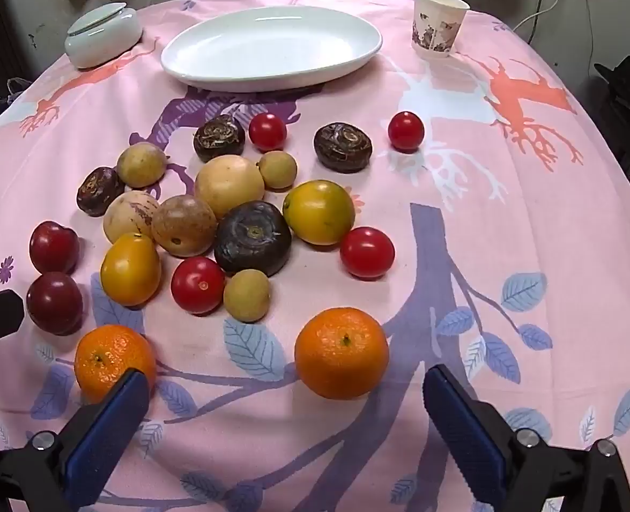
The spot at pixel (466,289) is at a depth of 7.6 inches.
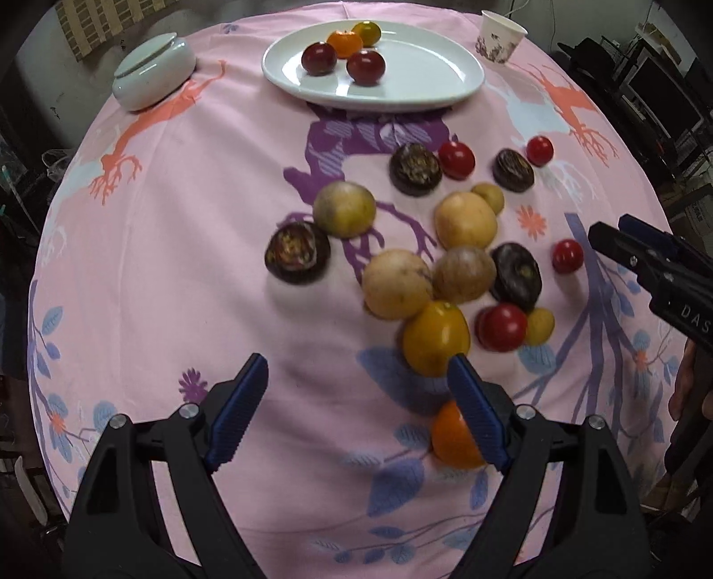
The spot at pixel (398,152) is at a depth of 7.4 inches.
